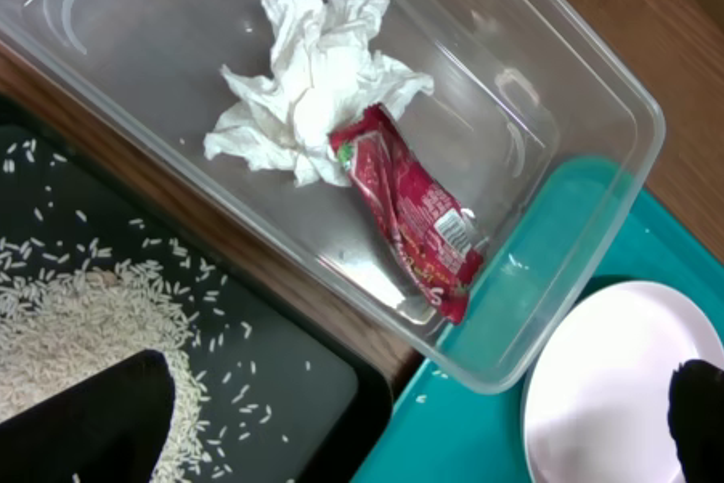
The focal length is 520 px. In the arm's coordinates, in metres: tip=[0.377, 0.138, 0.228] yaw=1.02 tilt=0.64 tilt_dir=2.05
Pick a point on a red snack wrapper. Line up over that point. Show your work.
Red snack wrapper: pixel (416, 211)
Going straight down, the gripper lands at: (280, 281)
Gap right in the image ≈ 0.073 m
Gap up in the image ≈ 0.043 m
Image right, in the arm's axes = (cos(yaw), sin(yaw)) = (cos(1.02), sin(1.02)) = (0.523, 0.852)
Image up, in the arm's axes = (-sin(yaw), cos(yaw)) = (-0.852, 0.523)
Move = gap right * image right + gap up * image up = 0.073 * (0.523, 0.852) + 0.043 * (-0.852, 0.523) = (0.002, 0.085) m
New position = tip + move = (0.377, 0.138) + (0.002, 0.085) = (0.379, 0.223) m
Length of the move = sqrt(0.002^2 + 0.085^2) = 0.085 m
Lined up before moving (within 0.02 m)? 0.085 >= 0.02, so no
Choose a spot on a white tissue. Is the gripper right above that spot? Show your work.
White tissue: pixel (331, 81)
Going straight down, the gripper lands at: (280, 281)
Gap right in the image ≈ 0.016 m
Gap up in the image ≈ 0.108 m
Image right, in the arm's axes = (cos(yaw), sin(yaw)) = (cos(1.02), sin(1.02)) = (0.523, 0.852)
Image up, in the arm's axes = (-sin(yaw), cos(yaw)) = (-0.852, 0.523)
Move = gap right * image right + gap up * image up = 0.016 * (0.523, 0.852) + 0.108 * (-0.852, 0.523) = (-0.084, 0.070) m
New position = tip + move = (0.377, 0.138) + (-0.084, 0.070) = (0.293, 0.208) m
Length of the move = sqrt((-0.084)^2 + 0.070^2) = 0.109 m
Lined up (within 0.02 m)? 0.109 >= 0.02, so no
